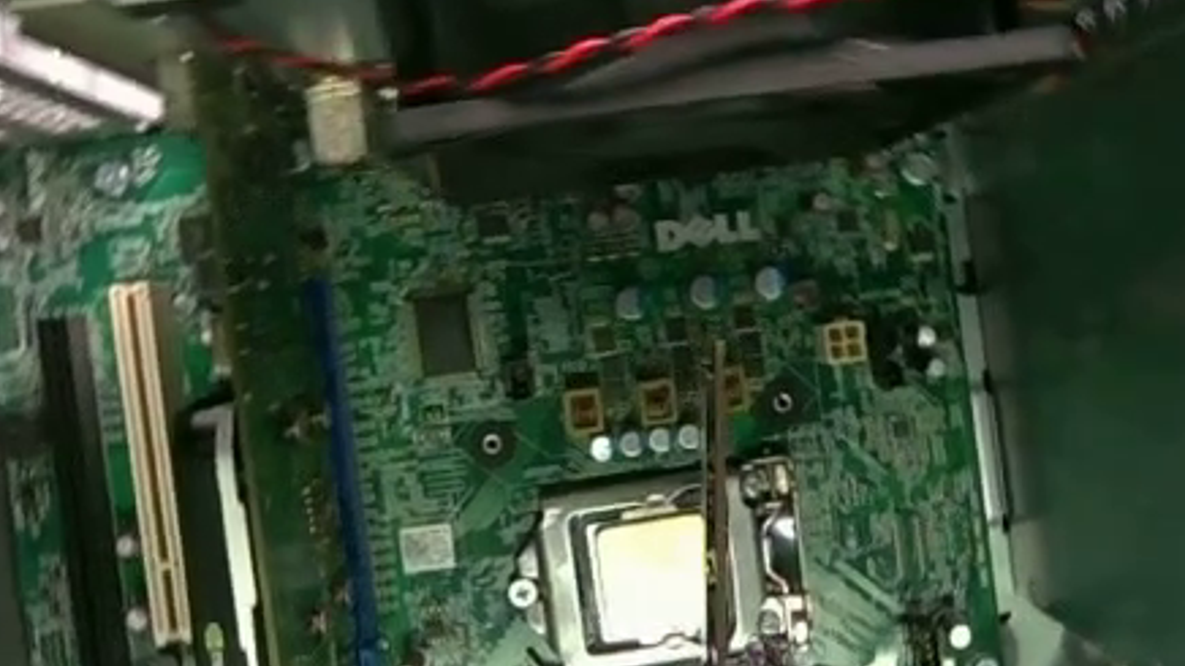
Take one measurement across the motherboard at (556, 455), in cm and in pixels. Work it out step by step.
Physical size: about 24.3 cm
Opposite edges: (15, 526), (969, 401)
Size in pixels = sqrt((969 - 15)^2 + (526 - 401)^2) = 962 px
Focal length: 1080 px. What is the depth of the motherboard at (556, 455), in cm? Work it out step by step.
Depth = focal length * physical size / size in pixels = 1080 * 24.3 / 962 = 27.3 cm
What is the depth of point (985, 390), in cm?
29.1
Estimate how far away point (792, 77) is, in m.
0.134
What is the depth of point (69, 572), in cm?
25.7
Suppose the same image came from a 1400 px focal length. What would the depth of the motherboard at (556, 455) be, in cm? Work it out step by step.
Depth = focal length * physical size / size in pixels = 1400 * 24.3 / 962 = 35.4 cm
